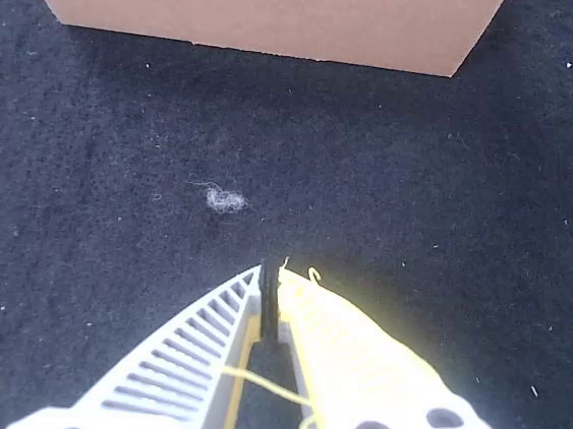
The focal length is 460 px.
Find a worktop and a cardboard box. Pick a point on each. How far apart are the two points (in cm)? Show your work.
Worktop: pixel (509, 209), depth: about 18.1 cm
Cardboard box: pixel (276, 6), depth: about 17.1 cm
Offset in the image plane: about 11.8 cm
Depth offset = 18.1 - 17.1 = 1.0 cm
Straight-line distance = sqrt(offset in the image plane^2 + depth offset^2) = sqrt(11.8^2 + 1.0^2) = 11.8 cm
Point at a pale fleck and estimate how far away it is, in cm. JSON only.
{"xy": [226, 199], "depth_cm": 17.9}
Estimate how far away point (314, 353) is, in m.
0.097
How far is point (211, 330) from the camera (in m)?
0.104
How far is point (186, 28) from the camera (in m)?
0.190
